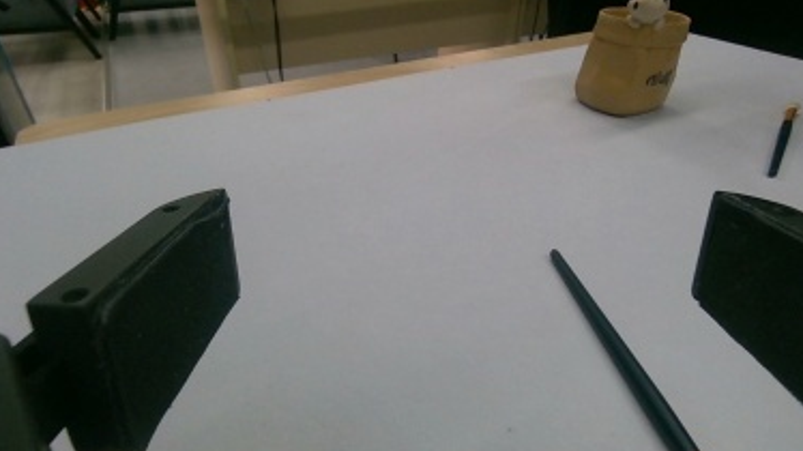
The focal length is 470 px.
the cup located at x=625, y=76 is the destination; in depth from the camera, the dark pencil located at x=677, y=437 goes farther
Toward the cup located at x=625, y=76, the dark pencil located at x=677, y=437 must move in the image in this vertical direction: up.
